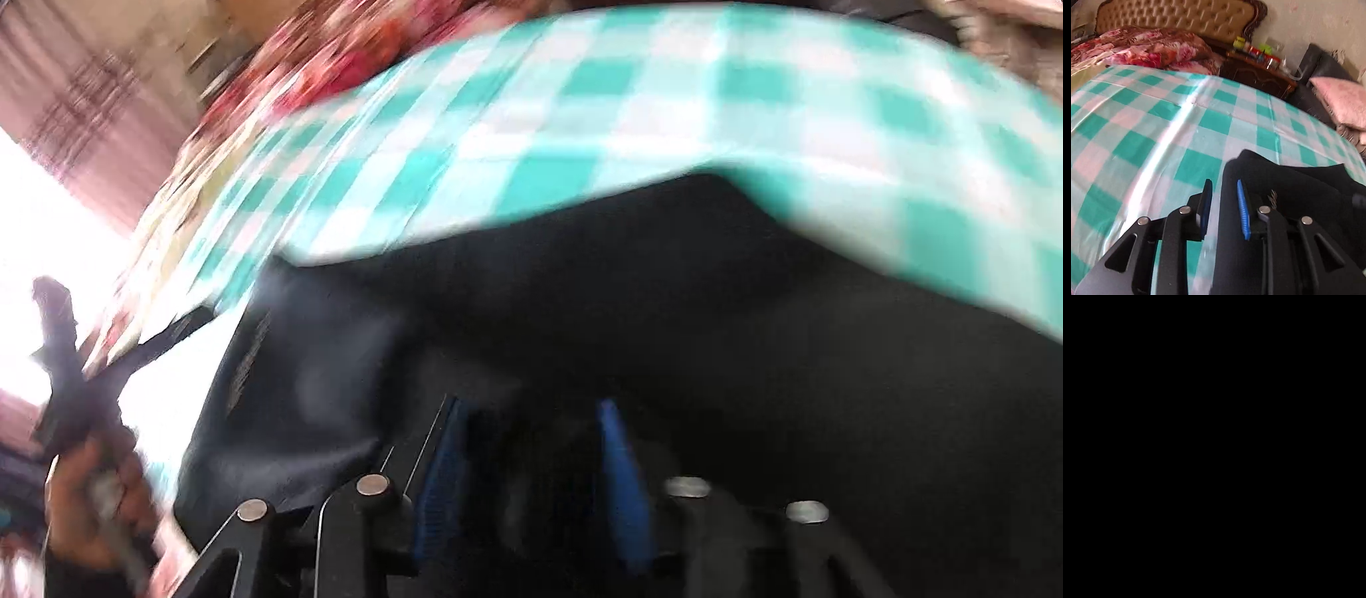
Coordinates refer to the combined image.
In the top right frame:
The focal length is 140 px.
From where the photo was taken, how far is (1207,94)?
352 millimetres

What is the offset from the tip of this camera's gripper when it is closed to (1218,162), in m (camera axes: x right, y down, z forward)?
(-0.007, -0.012, 0.093)

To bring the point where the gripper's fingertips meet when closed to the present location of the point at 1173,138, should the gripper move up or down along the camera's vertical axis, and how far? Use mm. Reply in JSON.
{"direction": "up", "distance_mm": 53}

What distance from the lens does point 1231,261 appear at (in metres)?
0.095

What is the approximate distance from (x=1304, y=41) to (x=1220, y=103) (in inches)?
52.09

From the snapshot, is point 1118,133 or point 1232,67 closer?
point 1118,133

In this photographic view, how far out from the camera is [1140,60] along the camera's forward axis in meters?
0.463

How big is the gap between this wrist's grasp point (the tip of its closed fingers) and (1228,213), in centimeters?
3.0

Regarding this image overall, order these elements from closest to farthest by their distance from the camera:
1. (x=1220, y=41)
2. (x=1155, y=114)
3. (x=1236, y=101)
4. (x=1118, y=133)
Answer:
(x=1118, y=133)
(x=1155, y=114)
(x=1236, y=101)
(x=1220, y=41)

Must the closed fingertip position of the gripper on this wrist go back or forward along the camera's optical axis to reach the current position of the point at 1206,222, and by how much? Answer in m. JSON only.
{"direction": "back", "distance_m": 0.053}

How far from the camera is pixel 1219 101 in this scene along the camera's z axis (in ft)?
1.126

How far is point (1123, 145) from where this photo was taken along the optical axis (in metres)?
0.191

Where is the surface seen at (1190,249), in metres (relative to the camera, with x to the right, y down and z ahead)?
(-0.034, 0.117, 0.128)

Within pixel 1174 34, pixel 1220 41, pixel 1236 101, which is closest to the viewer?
pixel 1236 101

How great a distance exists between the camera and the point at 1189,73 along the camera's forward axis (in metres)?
0.433

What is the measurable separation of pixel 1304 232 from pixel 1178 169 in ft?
0.569

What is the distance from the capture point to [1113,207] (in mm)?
129

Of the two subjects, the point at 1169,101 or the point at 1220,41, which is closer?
the point at 1169,101

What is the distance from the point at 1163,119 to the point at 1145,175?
12.3 cm

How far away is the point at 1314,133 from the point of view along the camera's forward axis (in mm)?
392

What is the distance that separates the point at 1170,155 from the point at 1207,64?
84.2cm

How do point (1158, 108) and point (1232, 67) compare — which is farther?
point (1232, 67)

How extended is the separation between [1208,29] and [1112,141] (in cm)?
127.6

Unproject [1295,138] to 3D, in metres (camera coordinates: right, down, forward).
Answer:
(0.203, -0.024, 0.333)

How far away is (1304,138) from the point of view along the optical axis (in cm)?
35.1

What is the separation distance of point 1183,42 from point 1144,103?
0.756 m

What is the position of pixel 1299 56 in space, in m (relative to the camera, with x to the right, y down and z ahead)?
(0.777, -0.898, 0.987)
